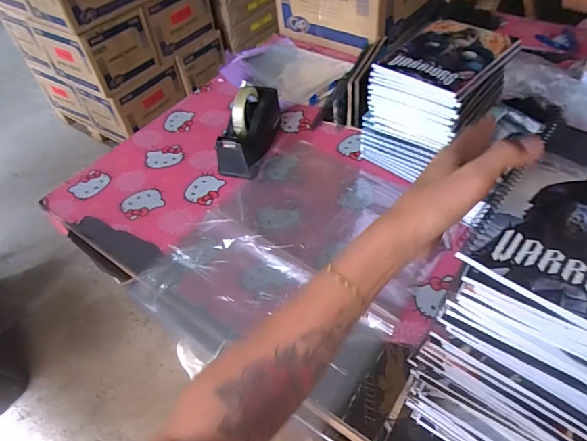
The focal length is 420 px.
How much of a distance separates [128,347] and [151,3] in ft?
5.663

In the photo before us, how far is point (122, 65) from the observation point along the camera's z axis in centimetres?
218.6

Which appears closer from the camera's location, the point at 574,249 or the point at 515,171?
the point at 574,249

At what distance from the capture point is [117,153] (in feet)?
3.230

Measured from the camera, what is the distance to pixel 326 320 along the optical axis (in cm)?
31.9

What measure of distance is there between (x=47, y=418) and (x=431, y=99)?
167.2 centimetres

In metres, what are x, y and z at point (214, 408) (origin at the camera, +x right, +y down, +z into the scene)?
(-0.057, 0.135, 0.303)

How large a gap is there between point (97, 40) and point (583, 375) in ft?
7.550

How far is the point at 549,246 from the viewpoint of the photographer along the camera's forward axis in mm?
309

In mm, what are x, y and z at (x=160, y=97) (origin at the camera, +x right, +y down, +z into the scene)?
(-764, -709, 2420)

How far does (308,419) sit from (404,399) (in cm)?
13.0

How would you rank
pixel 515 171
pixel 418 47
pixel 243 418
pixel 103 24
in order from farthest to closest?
1. pixel 103 24
2. pixel 418 47
3. pixel 515 171
4. pixel 243 418

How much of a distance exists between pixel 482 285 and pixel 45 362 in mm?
1889

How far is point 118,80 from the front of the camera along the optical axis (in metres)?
2.194

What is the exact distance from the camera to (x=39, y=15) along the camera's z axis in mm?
2176

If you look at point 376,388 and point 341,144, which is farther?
point 341,144

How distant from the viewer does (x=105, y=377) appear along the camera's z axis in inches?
63.32

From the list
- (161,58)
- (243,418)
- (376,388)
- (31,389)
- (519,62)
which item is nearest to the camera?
(243,418)

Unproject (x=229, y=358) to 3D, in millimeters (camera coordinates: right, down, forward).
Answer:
(-49, 105, 322)

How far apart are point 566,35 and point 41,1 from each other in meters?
2.208

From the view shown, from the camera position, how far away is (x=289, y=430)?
1352mm

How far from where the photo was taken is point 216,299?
0.698 m

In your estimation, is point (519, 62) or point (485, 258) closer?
point (485, 258)
